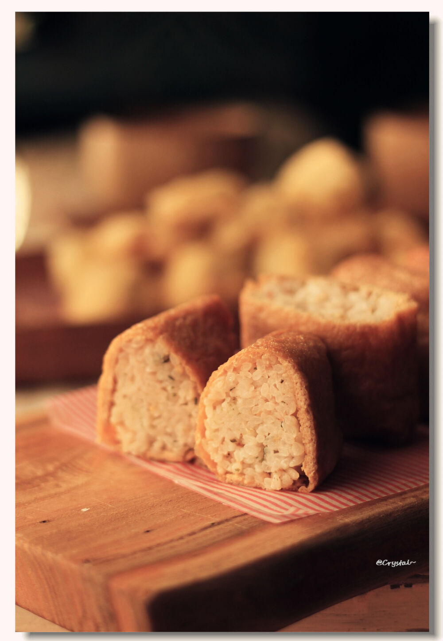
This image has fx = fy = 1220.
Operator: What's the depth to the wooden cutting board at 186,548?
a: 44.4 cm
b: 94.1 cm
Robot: a
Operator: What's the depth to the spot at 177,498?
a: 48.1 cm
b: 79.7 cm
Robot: a
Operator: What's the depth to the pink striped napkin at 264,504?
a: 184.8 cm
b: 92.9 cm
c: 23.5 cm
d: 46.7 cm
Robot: d
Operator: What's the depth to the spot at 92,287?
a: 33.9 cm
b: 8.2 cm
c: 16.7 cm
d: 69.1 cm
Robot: d
